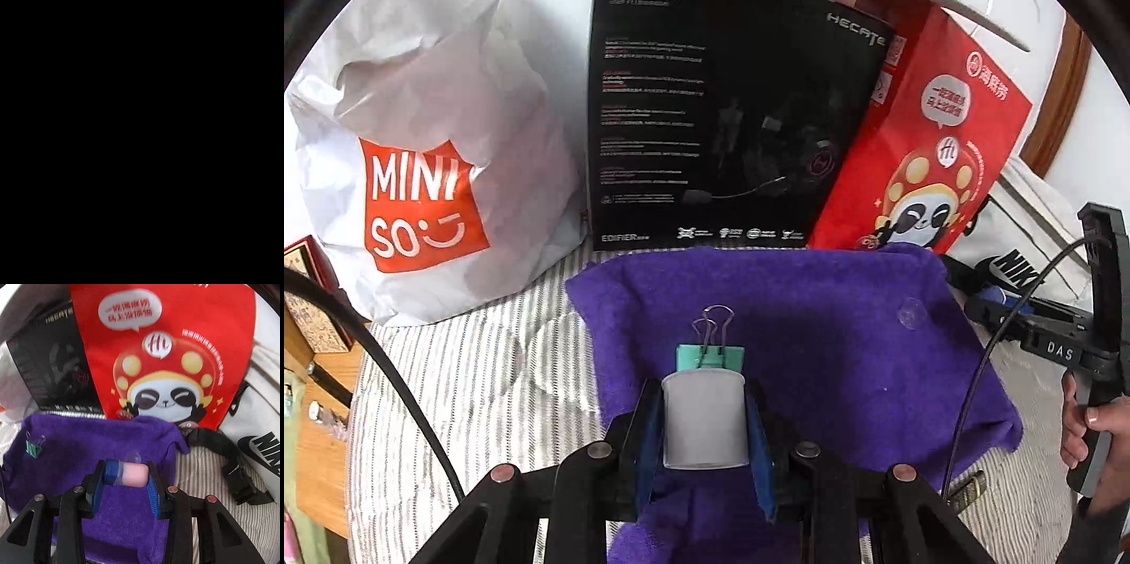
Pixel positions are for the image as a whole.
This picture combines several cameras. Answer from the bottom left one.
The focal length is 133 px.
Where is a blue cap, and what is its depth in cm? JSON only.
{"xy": [112, 472], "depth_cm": 9.2}
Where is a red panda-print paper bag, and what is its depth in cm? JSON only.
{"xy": [166, 348], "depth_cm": 13.2}
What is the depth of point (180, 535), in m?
0.04
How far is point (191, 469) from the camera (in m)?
0.19
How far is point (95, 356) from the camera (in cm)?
16.3
